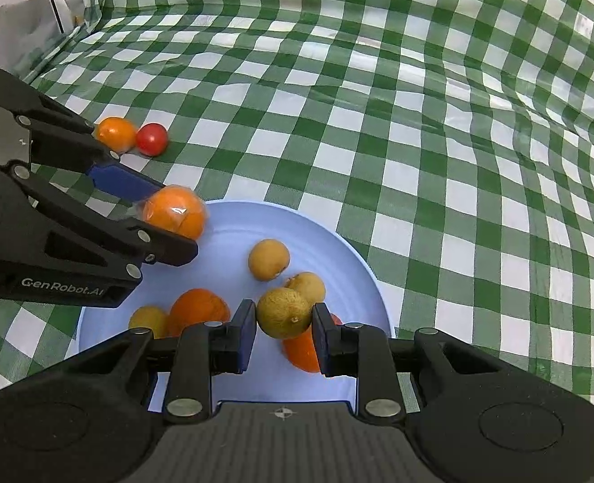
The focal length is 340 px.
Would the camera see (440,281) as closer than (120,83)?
Yes

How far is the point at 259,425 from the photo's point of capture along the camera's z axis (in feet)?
0.176

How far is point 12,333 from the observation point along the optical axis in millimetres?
188

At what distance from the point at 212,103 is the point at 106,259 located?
0.260m

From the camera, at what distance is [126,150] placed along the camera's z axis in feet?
0.933

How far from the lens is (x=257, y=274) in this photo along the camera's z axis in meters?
0.221

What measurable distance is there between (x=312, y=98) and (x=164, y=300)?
0.799 feet

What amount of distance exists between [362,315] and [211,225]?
4.81 inches

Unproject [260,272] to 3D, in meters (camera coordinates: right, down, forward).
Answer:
(-0.024, 0.020, 0.219)

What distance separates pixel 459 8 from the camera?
33.7cm

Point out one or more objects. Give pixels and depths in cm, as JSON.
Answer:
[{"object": "small yellow-brown fruit", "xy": [284, 312], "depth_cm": 13.9}, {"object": "small yellowish fruit", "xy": [148, 319], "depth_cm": 18.9}, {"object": "big orange", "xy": [199, 307], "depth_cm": 18.6}]

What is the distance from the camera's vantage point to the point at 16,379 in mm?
173

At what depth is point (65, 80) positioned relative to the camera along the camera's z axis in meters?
0.330

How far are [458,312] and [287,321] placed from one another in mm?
161

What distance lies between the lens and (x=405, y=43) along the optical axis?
0.401 meters

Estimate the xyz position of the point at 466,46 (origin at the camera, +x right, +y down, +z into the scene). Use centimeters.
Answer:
(24.5, -27.4, 37.7)

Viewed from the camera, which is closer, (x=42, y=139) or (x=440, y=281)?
(x=42, y=139)

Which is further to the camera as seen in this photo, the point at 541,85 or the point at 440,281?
the point at 541,85
